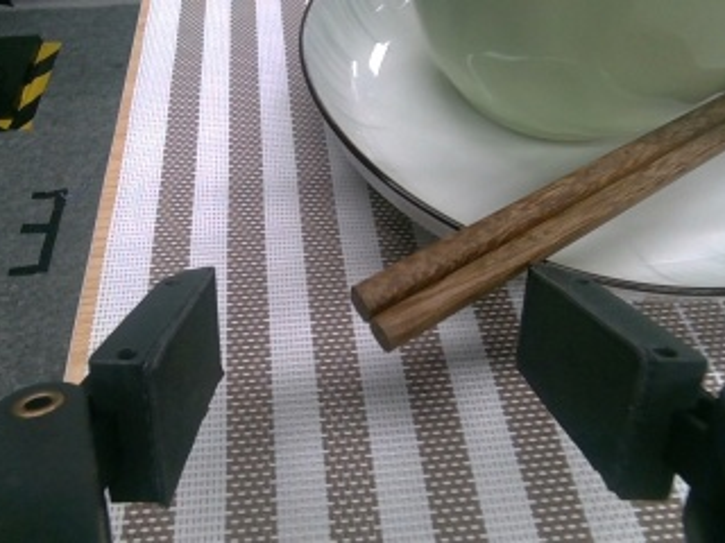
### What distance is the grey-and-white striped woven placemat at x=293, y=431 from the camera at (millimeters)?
117

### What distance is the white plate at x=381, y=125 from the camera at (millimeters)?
163

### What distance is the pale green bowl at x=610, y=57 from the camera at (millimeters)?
116

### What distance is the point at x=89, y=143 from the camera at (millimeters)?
986

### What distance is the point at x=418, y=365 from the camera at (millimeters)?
129

